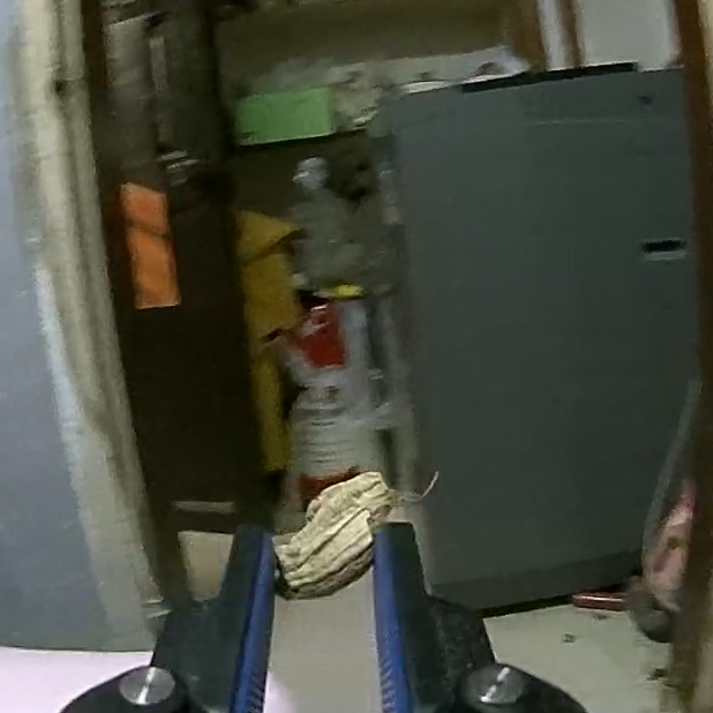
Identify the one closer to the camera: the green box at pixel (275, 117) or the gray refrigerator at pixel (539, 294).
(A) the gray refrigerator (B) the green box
(A)

